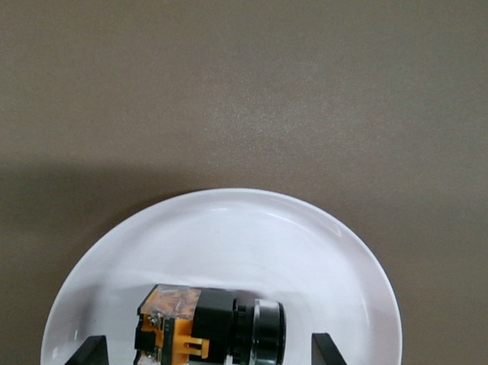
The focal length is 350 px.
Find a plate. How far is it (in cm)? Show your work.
Position in the image: (262, 244)
Edges: (52, 308), (397, 308)
Size in the image = 397 − 52 = 345 px
Real size ≈ 17.2 cm
Distance = focal length × real size / size in the image = 350 × 17.2 / 345 = 17.4 cm
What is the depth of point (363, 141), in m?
0.184
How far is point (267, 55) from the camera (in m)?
0.172
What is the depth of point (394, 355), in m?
0.185
